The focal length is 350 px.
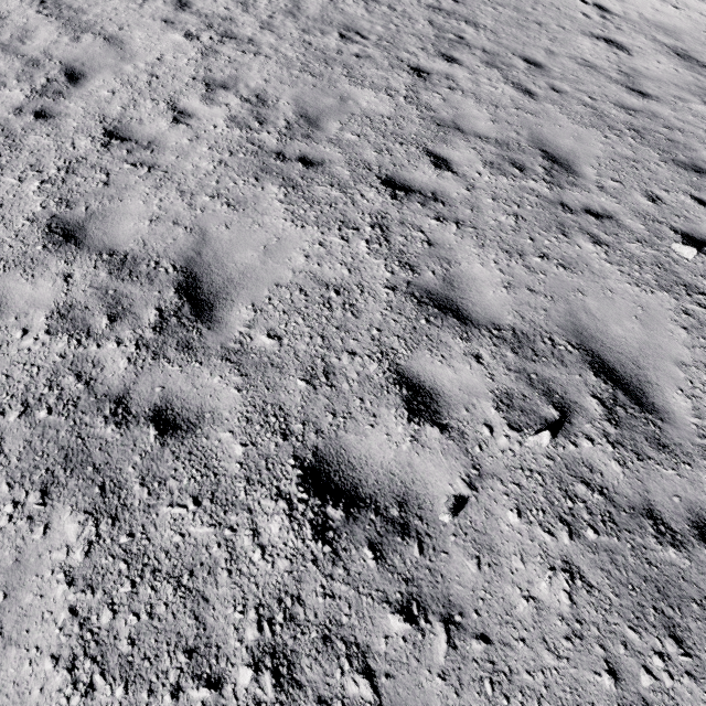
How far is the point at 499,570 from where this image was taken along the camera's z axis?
7.52ft

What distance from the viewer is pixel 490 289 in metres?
3.87

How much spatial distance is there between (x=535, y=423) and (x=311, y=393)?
1902mm

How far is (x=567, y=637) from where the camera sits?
2.11 metres

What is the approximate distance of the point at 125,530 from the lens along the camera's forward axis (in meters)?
2.28

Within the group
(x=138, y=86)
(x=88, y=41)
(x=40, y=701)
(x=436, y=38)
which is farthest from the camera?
(x=436, y=38)

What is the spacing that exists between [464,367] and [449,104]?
18.8 feet

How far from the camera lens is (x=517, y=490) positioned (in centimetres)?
262

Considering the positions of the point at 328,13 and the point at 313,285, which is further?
the point at 328,13

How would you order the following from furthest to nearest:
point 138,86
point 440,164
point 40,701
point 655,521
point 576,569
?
1. point 138,86
2. point 440,164
3. point 655,521
4. point 576,569
5. point 40,701

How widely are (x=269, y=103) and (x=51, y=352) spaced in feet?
17.4

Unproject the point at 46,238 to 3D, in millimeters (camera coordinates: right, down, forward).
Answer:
(-3326, -1241, 3836)

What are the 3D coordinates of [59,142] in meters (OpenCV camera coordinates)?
(-4.10, -2.93, 4.92)

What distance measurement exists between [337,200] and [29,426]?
3.91 m

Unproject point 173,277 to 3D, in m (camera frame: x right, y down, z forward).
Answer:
(-1.84, -0.78, 3.63)

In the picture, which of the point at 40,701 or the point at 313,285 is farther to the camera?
the point at 313,285

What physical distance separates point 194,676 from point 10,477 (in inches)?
71.6

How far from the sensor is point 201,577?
2.15 metres

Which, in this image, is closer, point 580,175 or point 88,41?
point 580,175

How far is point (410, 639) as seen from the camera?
6.71ft

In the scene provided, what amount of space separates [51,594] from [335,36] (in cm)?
1029

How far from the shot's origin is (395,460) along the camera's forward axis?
268cm

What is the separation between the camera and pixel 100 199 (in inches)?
168
